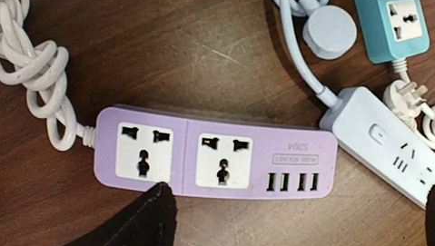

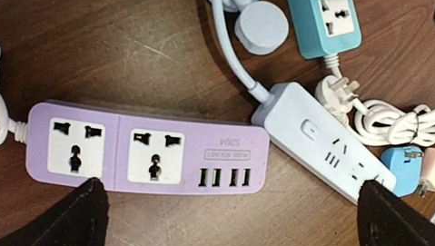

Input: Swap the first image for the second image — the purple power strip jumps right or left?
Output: Left.
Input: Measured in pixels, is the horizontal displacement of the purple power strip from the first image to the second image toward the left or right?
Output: Left.
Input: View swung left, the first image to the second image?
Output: No.
